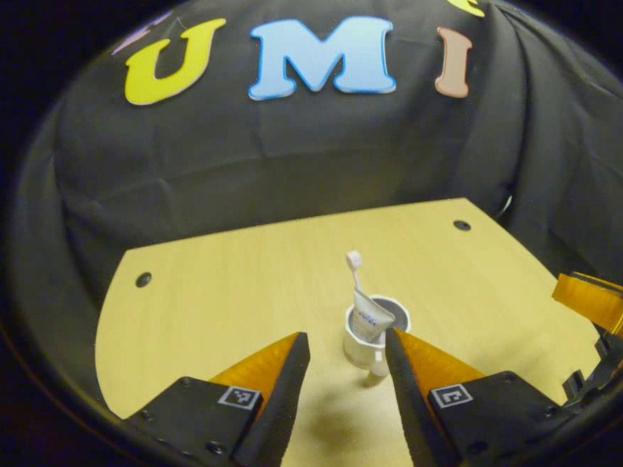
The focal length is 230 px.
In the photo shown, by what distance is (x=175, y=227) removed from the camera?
65.3cm

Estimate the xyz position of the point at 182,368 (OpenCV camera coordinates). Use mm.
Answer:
(-290, 319, 342)

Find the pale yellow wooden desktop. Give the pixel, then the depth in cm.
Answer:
[228,291], 51.8 cm

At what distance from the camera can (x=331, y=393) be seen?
11.43 inches

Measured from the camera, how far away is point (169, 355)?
366 millimetres

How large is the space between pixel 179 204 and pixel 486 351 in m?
0.862

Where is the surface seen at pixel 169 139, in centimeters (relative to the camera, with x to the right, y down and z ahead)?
(-38.7, -27.9, 46.5)

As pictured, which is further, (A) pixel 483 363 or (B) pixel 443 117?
(B) pixel 443 117

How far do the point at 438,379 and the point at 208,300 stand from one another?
544 millimetres

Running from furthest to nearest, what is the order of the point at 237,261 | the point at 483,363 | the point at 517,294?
the point at 237,261, the point at 517,294, the point at 483,363

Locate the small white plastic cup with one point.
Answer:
[360, 343]

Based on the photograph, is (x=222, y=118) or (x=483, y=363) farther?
(x=222, y=118)

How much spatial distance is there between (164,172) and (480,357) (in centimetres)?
88.5

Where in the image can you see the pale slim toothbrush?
(353, 263)

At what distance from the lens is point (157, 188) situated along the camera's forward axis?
0.549m

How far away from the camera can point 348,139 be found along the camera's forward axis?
1.703ft

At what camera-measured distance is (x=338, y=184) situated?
0.608 m

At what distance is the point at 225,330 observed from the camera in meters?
0.427

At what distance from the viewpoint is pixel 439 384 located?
60 millimetres

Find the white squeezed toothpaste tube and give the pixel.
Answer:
[368,317]

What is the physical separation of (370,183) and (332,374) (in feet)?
1.806
